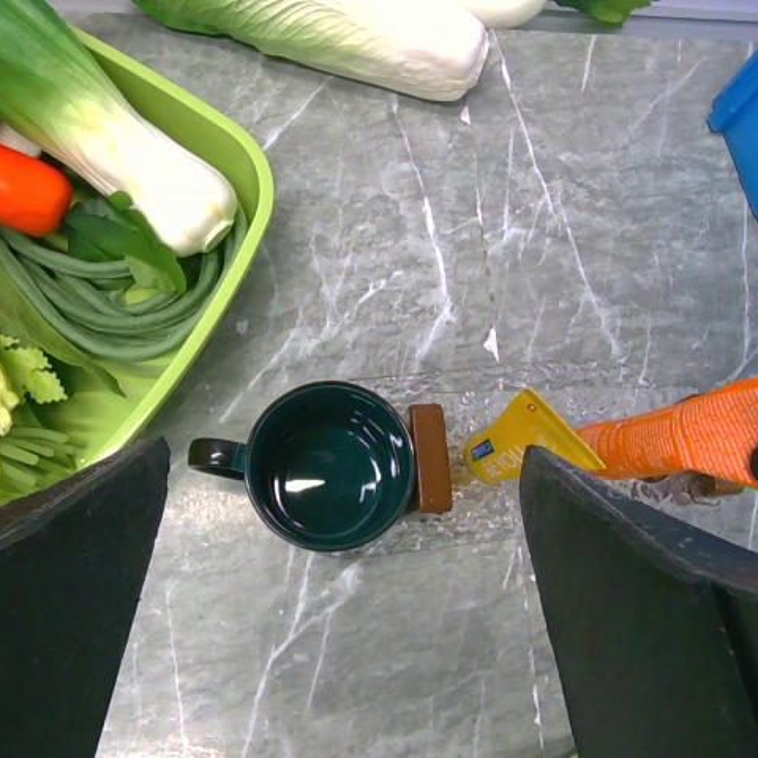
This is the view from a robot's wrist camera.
> How much do the fingers need to go left or right to get in line with the green mug at x=326, y=461?
A: 0.02 m to the left
B: 0.02 m to the right
A
> Which of the orange tube at x=708, y=433 and the green tray at x=101, y=419 has the smaller distance to the fingertips?
A: the green tray
B: the orange tube
B
> From the tips of the fingers, how far forward along the approach axis is the green mug at x=326, y=461?
A: 0.21 m
B: 0.08 m
C: 0.34 m
D: 0.13 m
D
